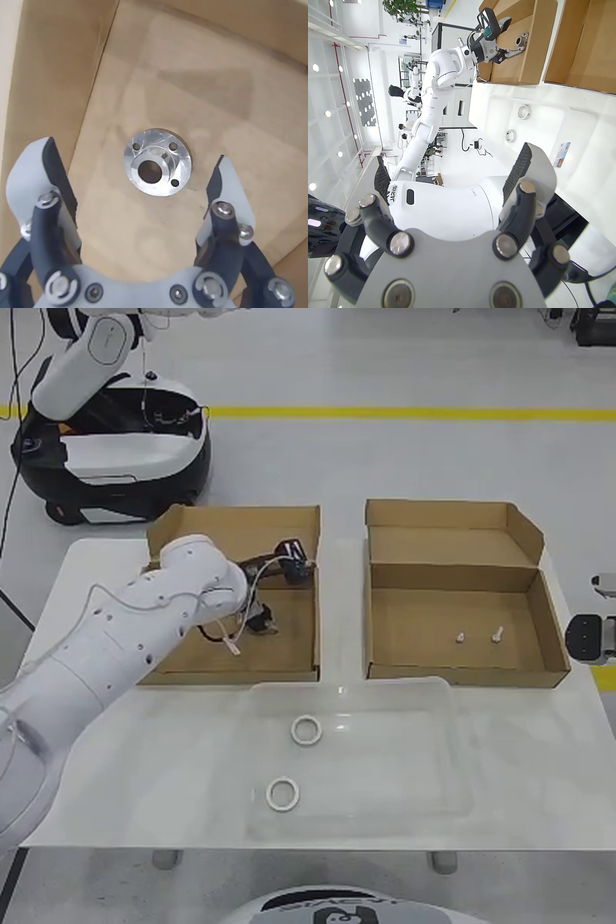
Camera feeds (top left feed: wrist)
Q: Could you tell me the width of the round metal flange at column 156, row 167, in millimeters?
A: Around 55 mm, I'd say.
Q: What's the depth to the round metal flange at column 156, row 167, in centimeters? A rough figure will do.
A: 15 cm, roughly.
